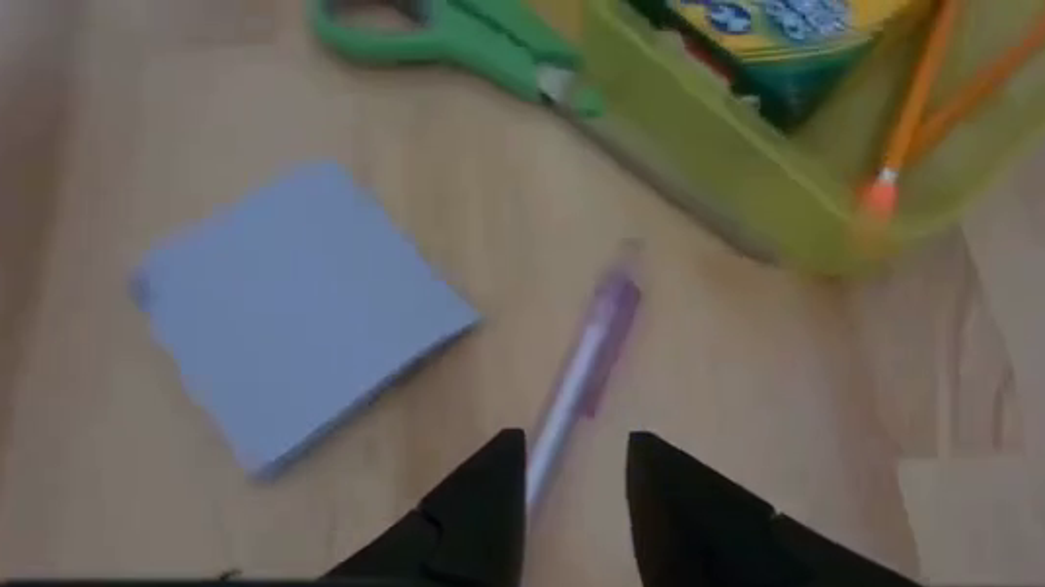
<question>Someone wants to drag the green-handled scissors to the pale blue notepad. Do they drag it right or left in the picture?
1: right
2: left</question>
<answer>2</answer>
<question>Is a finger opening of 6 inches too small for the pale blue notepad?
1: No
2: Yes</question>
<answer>1</answer>
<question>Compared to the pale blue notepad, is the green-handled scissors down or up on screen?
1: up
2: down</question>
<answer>1</answer>
